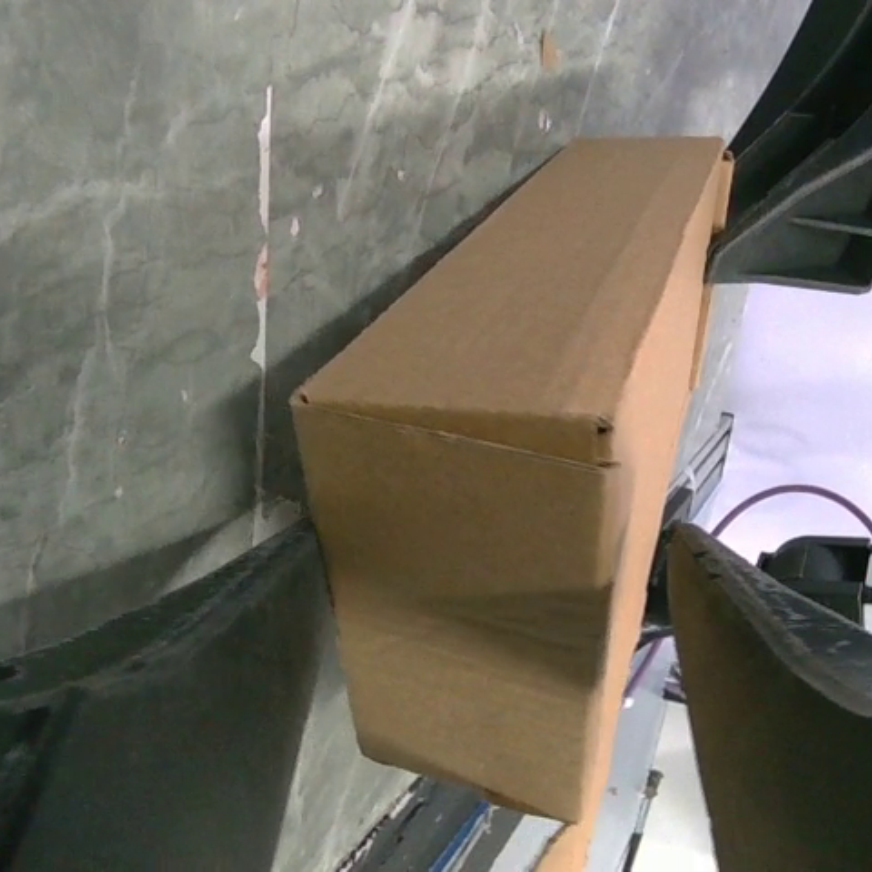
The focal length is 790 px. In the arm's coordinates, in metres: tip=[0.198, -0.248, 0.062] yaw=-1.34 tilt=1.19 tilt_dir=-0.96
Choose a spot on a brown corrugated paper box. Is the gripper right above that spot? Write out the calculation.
Brown corrugated paper box: pixel (487, 418)
Going straight down, the gripper lands at: (281, 471)
Error right in the picture ≈ -0.017 m (measured parallel to the ground, though from here the point appears right of the landing spot)
Error up in the picture ≈ 0.035 m
Picture right, in the arm's axes = (cos(yaw), sin(yaw)) = (cos(-1.34), sin(-1.34)) = (0.229, -0.973)
Picture up, in the arm's axes = (-sin(yaw), cos(yaw)) = (0.973, 0.229)
Move = error right · picture right + error up · picture up = -0.017 · (0.229, -0.973) + 0.035 · (0.973, 0.229) = (0.030, 0.025) m
Goal = tip + move = (0.198, -0.248) + (0.030, 0.025) = (0.228, -0.223) m
Distance to move = √(0.030² + 0.025²) = 0.039 m
Lined up (within 0.02 m)? 0.039 ≥ 0.02, so no
